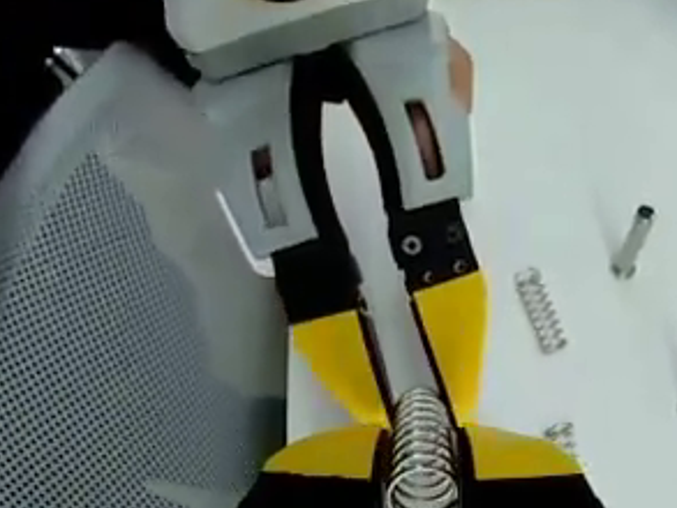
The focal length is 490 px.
Q1. Tell which is farther away: the spot at (555, 372) or the spot at (359, 453).
A1. the spot at (555, 372)

Q2. So how far away from us is the spare spring at (539, 310) in this picture?
A2. 0.270 meters

Q3. please estimate depth for the spot at (146, 363)
A3. 0.243 meters

Q4. Which is further into the scene, the spot at (493, 435) or the spot at (40, 465)?
A4. the spot at (40, 465)

